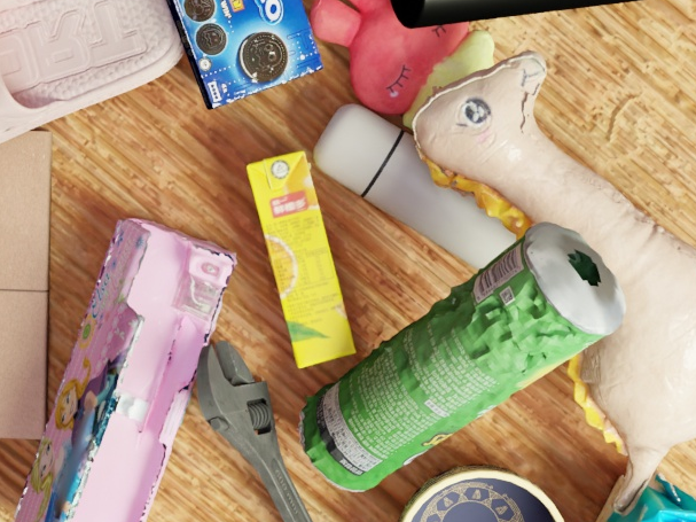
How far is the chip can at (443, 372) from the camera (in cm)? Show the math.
Edge pixels: (304, 451), (601, 258)
Physical size parallel to the image plane: about 21.1 cm
Apparent size = sqrt((601 - 304)^2 + (451 - 258)^2) = 354 px
Focal length: about 1050 px
Depth = focal length * physical size / apparent size = 1050 * 21.1 / 354 = 62.6 cm
